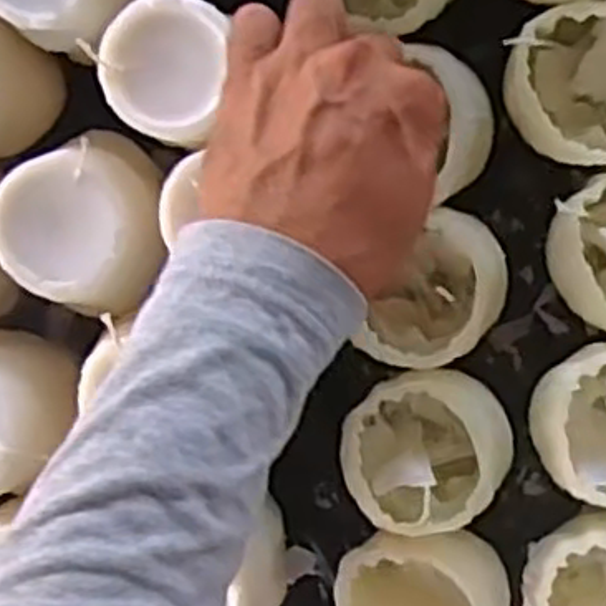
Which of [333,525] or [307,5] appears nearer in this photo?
[307,5]

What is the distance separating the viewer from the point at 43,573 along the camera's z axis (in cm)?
29.7

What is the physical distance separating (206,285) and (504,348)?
0.228 m

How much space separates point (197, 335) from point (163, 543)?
0.065 m

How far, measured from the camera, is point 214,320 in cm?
33.0

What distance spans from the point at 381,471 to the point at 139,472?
0.180 m

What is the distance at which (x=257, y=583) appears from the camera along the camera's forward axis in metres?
0.458

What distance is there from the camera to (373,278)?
1.163 feet

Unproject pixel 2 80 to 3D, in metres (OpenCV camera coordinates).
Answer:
(-0.133, -0.099, 0.461)

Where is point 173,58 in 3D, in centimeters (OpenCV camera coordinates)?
(-5.3, -10.0, 42.5)

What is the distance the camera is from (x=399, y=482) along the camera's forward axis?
46.5 cm

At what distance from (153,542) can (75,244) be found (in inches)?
6.85

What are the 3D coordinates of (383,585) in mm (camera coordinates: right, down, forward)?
(38, 133, 488)

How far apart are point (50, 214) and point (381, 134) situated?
0.159 m

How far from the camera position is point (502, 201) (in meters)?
0.517

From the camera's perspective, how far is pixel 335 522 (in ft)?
1.775

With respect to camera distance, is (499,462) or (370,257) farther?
(499,462)

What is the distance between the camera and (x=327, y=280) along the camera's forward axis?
0.340 metres

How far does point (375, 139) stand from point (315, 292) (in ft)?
0.190

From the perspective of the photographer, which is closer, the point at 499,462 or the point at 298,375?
the point at 298,375

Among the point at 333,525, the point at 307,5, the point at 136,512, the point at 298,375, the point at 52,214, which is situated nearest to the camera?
the point at 136,512

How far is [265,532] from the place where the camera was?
472 millimetres

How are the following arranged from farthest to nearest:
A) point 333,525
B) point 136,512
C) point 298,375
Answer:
point 333,525
point 298,375
point 136,512
